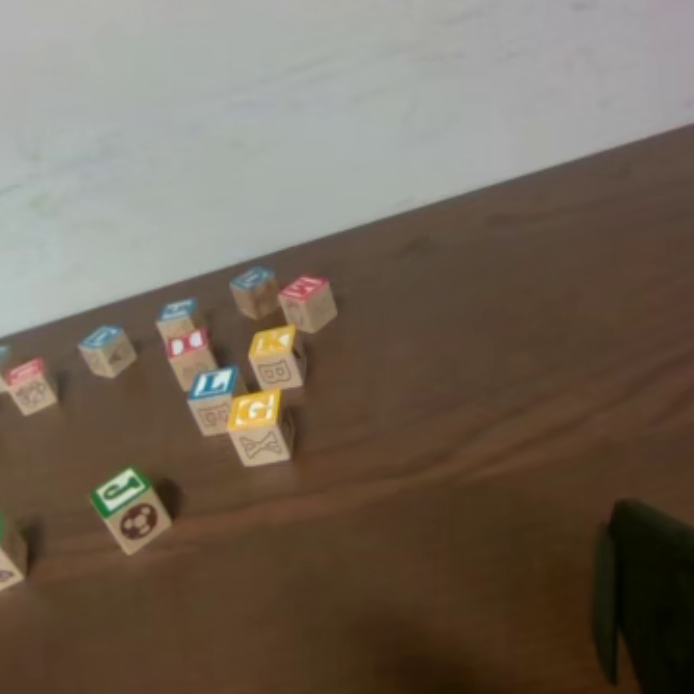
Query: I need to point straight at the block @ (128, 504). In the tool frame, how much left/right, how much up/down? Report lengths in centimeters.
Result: left: 7.6, down: 14.2
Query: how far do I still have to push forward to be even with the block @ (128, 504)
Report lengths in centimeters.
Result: 19.2
